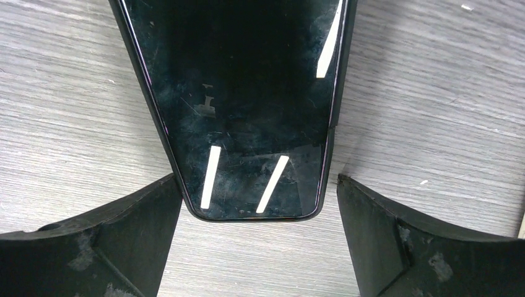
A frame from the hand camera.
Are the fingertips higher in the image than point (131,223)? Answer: Yes.
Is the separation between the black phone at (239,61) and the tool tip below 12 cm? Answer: Yes.
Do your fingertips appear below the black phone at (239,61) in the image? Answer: Yes.
